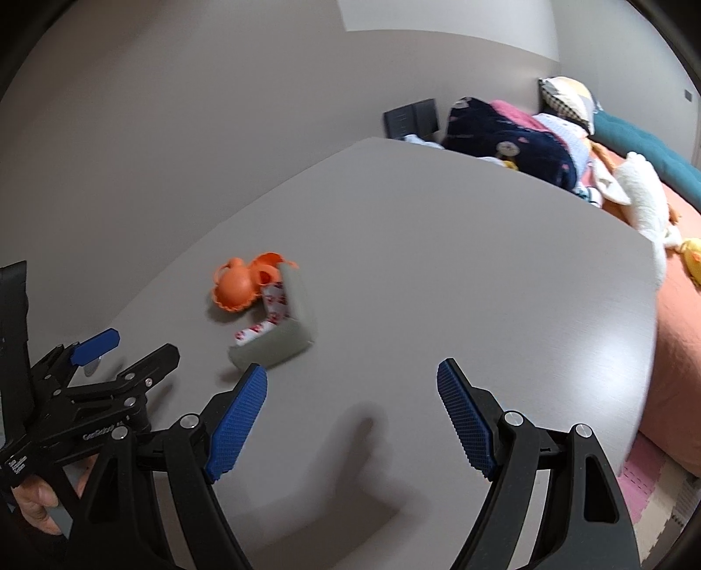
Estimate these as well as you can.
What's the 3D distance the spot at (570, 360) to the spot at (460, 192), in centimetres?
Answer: 21.2 centimetres
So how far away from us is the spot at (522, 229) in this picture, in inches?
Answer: 8.5 inches
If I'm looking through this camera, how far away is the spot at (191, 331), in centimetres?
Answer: 22.4 centimetres
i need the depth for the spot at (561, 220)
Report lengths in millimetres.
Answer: 211 millimetres
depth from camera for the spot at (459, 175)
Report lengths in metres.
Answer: 0.295 metres
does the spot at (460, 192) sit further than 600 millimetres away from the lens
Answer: nope
